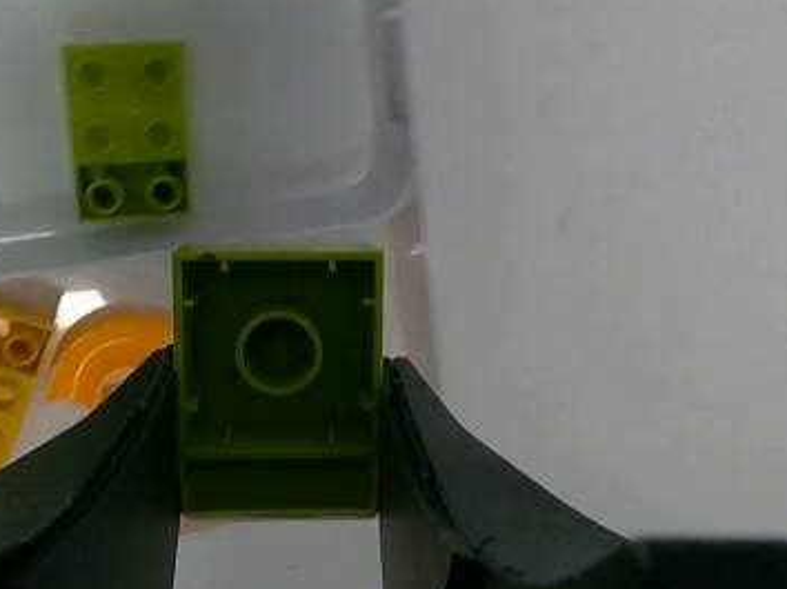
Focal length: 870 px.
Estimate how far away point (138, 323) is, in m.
0.267
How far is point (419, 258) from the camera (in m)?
0.289
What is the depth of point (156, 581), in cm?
11.3
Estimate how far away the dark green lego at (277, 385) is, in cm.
13.6
